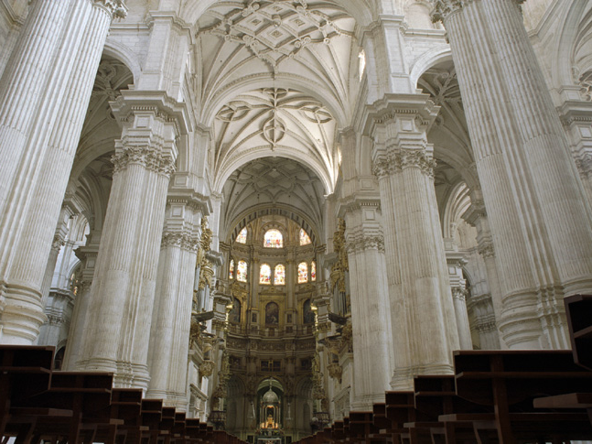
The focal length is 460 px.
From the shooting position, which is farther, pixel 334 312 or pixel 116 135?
pixel 334 312

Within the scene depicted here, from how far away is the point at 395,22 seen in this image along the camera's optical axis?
14228 millimetres

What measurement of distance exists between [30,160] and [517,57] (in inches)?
298

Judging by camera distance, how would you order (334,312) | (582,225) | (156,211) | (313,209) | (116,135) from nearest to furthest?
1. (582,225)
2. (156,211)
3. (116,135)
4. (334,312)
5. (313,209)

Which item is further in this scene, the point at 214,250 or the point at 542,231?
the point at 214,250

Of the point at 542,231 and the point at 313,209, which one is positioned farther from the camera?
the point at 313,209

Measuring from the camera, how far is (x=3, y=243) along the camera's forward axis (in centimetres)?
606

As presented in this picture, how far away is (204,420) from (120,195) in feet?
54.2

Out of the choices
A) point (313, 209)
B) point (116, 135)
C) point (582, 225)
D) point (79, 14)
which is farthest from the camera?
point (313, 209)

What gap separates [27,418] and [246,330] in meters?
33.0

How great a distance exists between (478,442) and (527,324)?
3.04 meters

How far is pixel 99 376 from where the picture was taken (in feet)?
13.2

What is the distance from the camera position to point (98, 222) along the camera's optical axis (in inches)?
839

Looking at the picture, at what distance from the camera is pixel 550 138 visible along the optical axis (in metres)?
6.75

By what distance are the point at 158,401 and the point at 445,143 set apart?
17.1 m

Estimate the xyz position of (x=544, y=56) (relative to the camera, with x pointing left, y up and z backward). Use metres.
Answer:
(-7.42, 4.94, -13.84)

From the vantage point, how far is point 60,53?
24.2ft

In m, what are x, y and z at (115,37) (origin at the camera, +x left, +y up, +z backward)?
(5.65, 5.79, -14.50)

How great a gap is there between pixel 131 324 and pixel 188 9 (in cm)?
1032

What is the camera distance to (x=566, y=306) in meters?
2.29

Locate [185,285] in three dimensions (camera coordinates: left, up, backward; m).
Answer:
(4.03, -2.29, -16.83)

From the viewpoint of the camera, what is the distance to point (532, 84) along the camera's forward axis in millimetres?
7156

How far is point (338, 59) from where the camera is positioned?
791 inches
